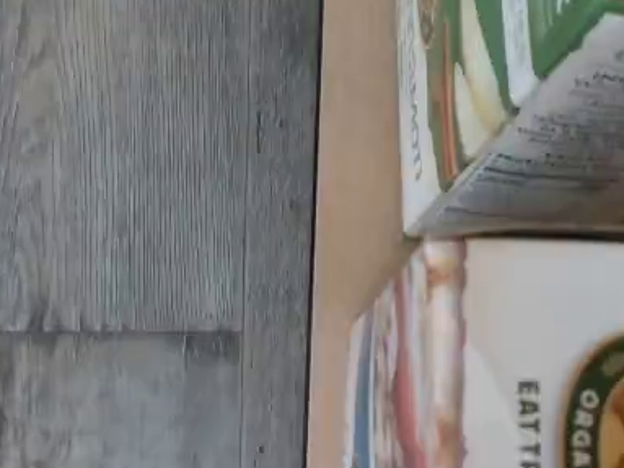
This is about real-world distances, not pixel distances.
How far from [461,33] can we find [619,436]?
0.120 meters

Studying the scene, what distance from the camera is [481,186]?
0.240 m

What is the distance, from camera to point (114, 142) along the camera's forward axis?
0.417 m

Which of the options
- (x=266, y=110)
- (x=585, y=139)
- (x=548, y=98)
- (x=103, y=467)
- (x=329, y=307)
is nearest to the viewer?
(x=548, y=98)

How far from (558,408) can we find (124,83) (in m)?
0.331

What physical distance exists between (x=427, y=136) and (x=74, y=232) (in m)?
0.194

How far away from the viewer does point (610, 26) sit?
13.7 centimetres

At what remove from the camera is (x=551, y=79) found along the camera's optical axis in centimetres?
16.0

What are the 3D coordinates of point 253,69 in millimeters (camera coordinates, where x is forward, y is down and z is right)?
(423, -70, -25)

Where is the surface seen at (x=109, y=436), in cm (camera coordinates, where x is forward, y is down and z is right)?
(39.5, 7.9, -7.9)

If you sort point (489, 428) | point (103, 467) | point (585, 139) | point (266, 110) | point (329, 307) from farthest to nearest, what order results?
point (266, 110), point (103, 467), point (329, 307), point (585, 139), point (489, 428)

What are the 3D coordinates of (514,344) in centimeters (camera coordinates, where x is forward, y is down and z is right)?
(12.1, 1.4, 2.5)

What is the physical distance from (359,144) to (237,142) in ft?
0.310

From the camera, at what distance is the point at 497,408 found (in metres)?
0.120

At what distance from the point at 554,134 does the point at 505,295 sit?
0.077m

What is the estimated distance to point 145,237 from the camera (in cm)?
41.0

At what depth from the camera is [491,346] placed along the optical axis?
0.121m

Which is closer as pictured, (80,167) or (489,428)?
(489,428)

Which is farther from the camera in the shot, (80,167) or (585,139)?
(80,167)

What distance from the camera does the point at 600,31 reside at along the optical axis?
138 millimetres

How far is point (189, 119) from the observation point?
0.419 m

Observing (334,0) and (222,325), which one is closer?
(334,0)
